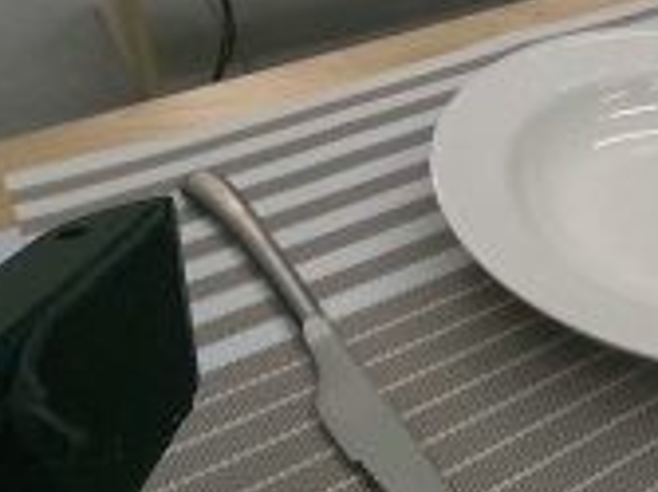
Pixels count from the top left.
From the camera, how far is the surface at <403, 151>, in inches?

15.3 in.

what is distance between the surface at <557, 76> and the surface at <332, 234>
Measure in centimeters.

12.2 cm.

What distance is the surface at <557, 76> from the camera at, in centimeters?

36.6 cm.

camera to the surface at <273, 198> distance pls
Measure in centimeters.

37.1 cm.

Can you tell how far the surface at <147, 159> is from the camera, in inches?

15.8 in.

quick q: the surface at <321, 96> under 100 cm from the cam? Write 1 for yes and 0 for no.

1

